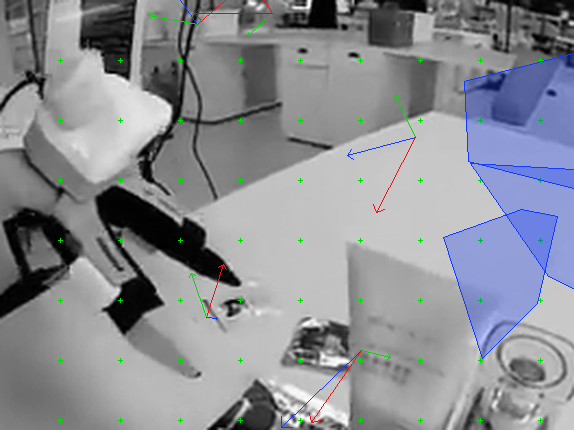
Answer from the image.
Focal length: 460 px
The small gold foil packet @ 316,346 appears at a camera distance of 378 mm.
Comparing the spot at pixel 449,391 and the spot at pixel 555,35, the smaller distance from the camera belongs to the spot at pixel 449,391.
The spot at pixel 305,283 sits 466 mm from the camera.
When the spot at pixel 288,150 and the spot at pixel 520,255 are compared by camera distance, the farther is the spot at pixel 288,150.
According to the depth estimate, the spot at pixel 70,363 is 369 mm from the camera.
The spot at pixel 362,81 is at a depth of 2688 mm.
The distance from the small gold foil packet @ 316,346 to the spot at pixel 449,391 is 230 mm.
